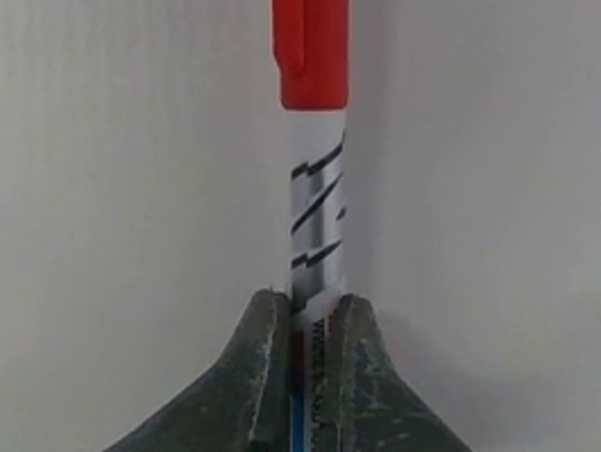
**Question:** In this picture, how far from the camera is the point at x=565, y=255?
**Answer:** 17.1 cm

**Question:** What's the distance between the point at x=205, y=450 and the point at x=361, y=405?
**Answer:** 1.9 cm

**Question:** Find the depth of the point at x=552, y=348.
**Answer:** 17.1 cm

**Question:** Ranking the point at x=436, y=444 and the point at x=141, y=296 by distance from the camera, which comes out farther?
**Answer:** the point at x=141, y=296

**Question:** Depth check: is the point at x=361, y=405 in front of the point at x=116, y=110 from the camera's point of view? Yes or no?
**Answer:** yes

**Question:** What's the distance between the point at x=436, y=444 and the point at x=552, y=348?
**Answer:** 9.4 cm

